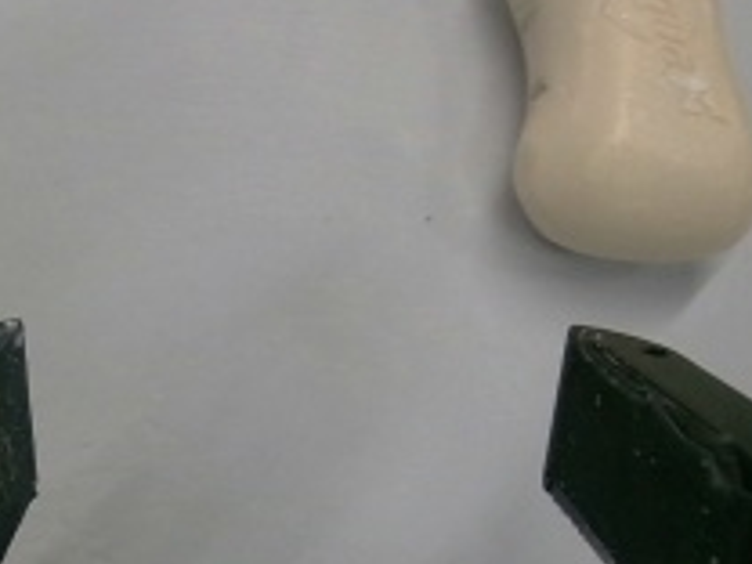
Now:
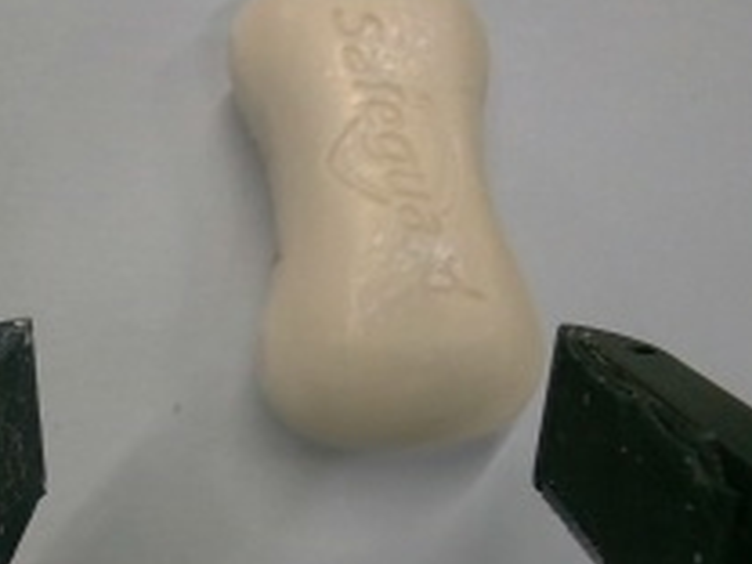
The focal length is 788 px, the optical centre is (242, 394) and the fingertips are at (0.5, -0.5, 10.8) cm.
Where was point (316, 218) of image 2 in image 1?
[589, 50]
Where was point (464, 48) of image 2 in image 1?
out of view
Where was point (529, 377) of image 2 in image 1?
out of view
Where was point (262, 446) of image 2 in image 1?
[497, 259]
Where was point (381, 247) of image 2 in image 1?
[645, 75]
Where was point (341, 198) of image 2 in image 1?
[612, 35]
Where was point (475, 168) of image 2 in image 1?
[719, 30]
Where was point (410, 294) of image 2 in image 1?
[669, 112]
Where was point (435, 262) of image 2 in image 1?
[689, 92]
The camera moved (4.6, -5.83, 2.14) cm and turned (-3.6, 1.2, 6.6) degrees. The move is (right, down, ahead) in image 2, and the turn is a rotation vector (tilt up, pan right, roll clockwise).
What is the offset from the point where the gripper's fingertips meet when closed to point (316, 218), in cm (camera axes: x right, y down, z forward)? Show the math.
Match in image 1: (589, 50)
Lens distortion: small
Without the rotation = (589, 50) rotated by (3.6, -1.2, -6.6) degrees = (535, -45)
Parallax in y = -45 - 218 = -263 px
Pixels from centre = -45 - 394 = -439 px
Depth = (focal length · move down - pixels from centre · move ahead) / parallax = (788 · (-5.83) - (-439) · 2.14) / (-263) = (-4594.04 - (-939.46)) / (-263) = -3654.58 / (-263) = 13.9 cm
Right of the camera = (x - centre x) · depth / focal length = (316 - 242) · 13.9 / 788 = 1.3 cm
Down from the camera = (y - centre y) · depth / focal length = (218 - 394) · 13.9 / 788 = -3.1 cm
From the fingertips = (right, down, depth) - fingertips = (1.3, -3.1, 13.9) - (0.5, -0.5, 10.8) = (0.8, -2.6, 3.1) cm
Would the fingertips close on that exact spot? no
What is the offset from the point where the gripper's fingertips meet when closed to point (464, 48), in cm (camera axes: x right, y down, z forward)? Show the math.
Match in image 1: out of view, so can't triangulate
Depth ≈ 14.5 cm
Right of the camera = (x - centre x) · depth / focal length = (464 - 242) · 14.5 / 788 = 4.1 cm
Down from the camera = (y - centre y) · depth / focal length = (48 - 394) · 14.5 / 788 = -6.4 cm
From the fingertips = (right, down, depth) - fingertips = (4.1, -6.4, 14.5) - (0.5, -0.5, 10.8) = (3.6, -5.9, 3.7) cm
Would the fingertips close on that exact spot? no
